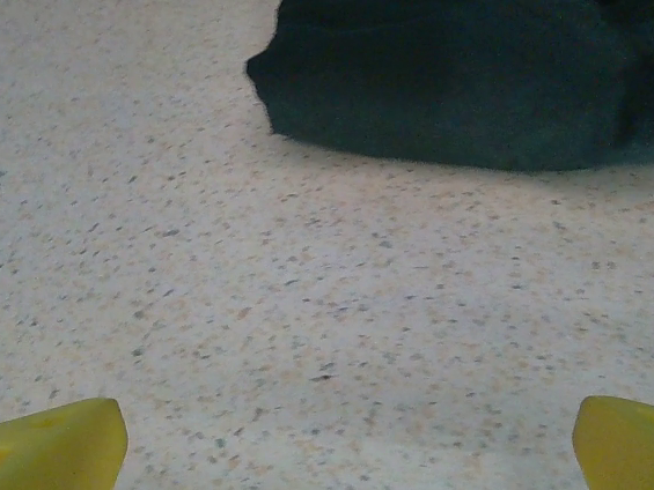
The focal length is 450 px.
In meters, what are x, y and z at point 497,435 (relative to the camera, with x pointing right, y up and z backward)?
(0.059, -0.067, -0.154)

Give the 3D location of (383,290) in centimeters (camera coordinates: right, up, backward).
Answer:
(2.4, -2.0, -19.3)

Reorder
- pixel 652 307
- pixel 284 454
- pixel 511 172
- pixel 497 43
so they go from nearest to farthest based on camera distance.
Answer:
pixel 284 454
pixel 652 307
pixel 497 43
pixel 511 172

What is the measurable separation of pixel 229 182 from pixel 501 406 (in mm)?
164

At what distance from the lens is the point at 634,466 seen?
7.4cm

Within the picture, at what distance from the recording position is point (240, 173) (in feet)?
0.789

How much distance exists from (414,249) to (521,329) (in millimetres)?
57

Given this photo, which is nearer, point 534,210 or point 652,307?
point 652,307

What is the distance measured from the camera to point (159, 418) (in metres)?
0.162

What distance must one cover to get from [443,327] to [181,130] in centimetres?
18.6

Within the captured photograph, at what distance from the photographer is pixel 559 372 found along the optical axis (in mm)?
168

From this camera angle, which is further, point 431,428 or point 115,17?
point 115,17

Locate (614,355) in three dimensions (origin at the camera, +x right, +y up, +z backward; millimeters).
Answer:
(112, -43, -171)

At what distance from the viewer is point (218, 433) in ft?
0.518

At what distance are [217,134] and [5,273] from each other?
0.125 metres

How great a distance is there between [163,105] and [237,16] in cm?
11.9

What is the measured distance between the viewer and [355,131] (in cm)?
22.3

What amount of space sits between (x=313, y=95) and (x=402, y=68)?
0.140ft

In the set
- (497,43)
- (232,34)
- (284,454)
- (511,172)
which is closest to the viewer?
(284,454)

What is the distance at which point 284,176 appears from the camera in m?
0.239

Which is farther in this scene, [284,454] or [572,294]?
[572,294]

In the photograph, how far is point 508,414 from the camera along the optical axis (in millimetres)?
159

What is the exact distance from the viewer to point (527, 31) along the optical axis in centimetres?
21.2
